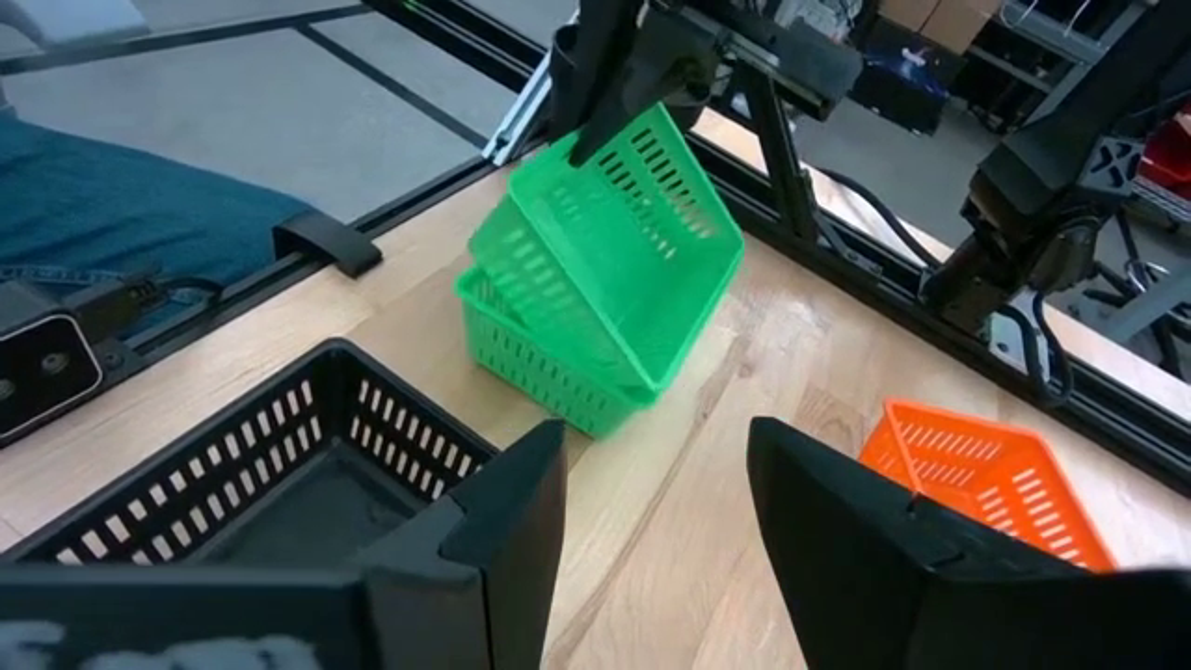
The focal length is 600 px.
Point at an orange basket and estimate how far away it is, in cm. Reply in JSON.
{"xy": [970, 462], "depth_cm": 35.9}
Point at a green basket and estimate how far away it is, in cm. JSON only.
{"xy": [605, 244], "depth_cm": 37.2}
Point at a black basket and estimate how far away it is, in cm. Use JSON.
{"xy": [321, 494], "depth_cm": 26.0}
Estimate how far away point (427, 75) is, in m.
2.105
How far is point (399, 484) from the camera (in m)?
0.270
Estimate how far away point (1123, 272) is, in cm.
266.1
